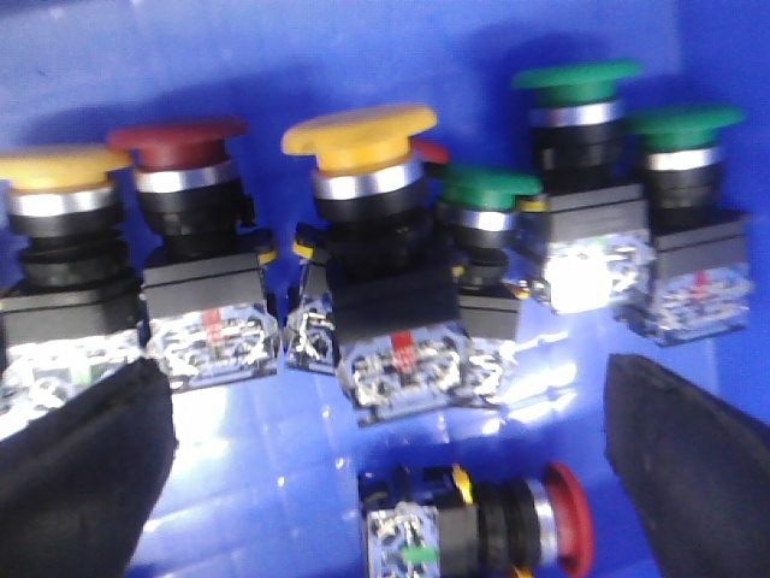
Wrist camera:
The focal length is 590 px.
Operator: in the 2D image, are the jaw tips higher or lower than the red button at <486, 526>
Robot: Higher.
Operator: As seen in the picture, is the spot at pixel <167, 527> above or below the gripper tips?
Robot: Below.
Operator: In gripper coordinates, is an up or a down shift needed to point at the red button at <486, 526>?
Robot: Down.
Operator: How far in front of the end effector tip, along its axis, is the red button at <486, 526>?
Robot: Approx. 6.4 centimetres.
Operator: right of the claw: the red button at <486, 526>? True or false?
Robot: True
